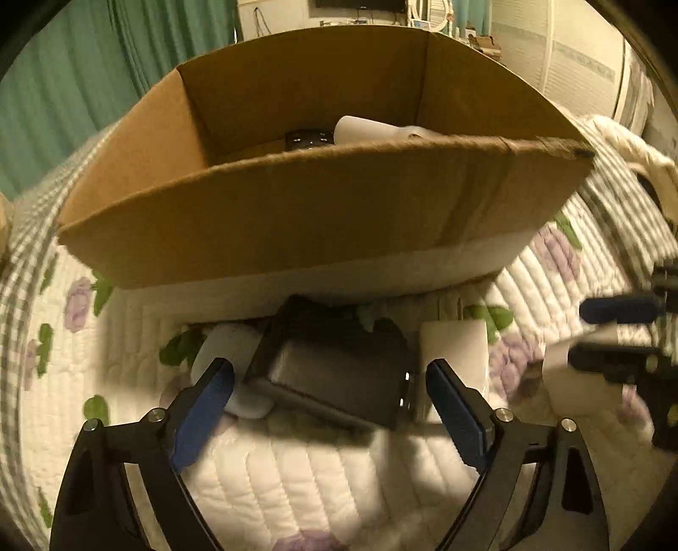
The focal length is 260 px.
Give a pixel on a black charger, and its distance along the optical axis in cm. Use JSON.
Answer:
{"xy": [334, 373], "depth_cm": 9.5}

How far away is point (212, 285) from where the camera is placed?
0.10 m

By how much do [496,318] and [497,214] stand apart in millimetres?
89

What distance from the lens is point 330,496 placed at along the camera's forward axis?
0.10 m

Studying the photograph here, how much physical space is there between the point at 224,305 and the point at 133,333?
0.09 meters

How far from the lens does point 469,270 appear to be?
12.5cm

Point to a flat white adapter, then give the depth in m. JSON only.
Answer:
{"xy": [456, 352], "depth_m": 0.117}

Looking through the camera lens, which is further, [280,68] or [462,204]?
[280,68]

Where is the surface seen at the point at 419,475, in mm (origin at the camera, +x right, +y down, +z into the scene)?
(45, 92, 101)

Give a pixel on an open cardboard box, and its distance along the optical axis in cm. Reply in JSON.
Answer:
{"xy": [331, 211], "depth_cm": 6.9}

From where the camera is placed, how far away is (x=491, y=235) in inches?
3.65

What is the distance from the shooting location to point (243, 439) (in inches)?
4.38

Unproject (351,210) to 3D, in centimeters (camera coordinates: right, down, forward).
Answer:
(0.6, -2.2, 6.9)

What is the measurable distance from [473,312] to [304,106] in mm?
217

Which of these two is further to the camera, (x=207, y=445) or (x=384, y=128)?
(x=384, y=128)

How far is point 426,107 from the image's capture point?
0.19 metres

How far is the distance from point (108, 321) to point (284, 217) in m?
0.17

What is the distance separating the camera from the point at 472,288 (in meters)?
0.15

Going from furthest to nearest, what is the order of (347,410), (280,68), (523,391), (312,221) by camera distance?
(280,68) > (523,391) > (347,410) > (312,221)

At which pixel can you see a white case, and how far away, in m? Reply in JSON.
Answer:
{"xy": [231, 352], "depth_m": 0.126}

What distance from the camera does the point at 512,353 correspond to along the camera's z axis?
0.13m
